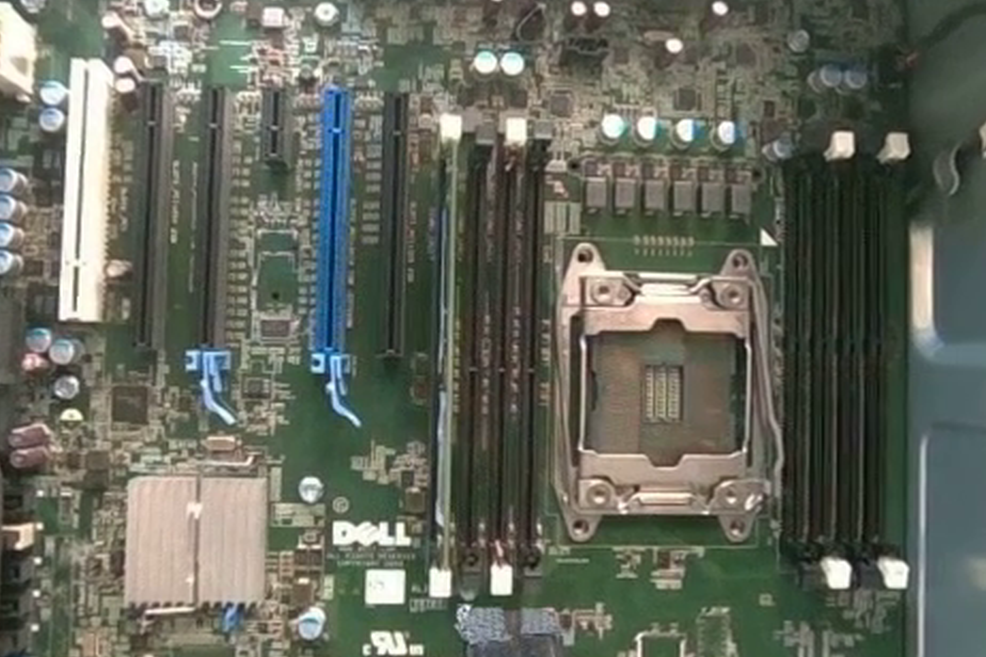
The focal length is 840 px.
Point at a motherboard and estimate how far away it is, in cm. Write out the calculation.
Pixel: (415, 333)
Edges: (18, 366), (899, 348)
Size in pixels = sqrt((899 - 18)^2 + (366 - 348)^2) = 881 px
Physical size: about 30.6 cm
Depth = focal length * physical size / size in pixels = 840 * 30.6 / 881 = 29.2 cm
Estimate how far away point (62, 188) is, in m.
0.286
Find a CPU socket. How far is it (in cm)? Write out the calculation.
Pixel: (656, 378)
Edges: (662, 274), (662, 515)
Size in pixels = 515 - 274 = 241 px
Physical size: about 8.5 cm
Depth = focal length * physical size / size in pixels = 840 * 8.5 / 241 = 29.6 cm
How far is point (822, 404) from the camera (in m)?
0.300
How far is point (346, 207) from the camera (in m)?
0.292
